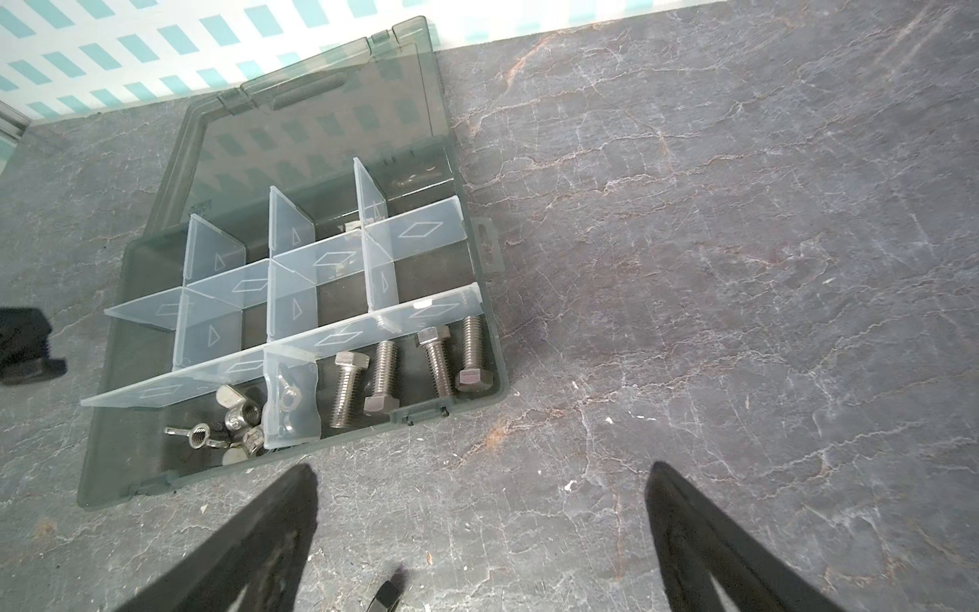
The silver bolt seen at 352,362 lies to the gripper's left.
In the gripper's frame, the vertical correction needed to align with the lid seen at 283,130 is 6.6 cm up.
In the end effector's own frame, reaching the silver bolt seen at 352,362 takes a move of 9.2 cm left, 6.8 cm down and 14.2 cm forward.
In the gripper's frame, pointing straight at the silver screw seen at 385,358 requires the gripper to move down.
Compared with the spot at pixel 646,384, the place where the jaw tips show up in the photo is lower.
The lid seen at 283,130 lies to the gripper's left.
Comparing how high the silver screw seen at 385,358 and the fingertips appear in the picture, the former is higher.
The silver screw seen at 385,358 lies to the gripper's left.
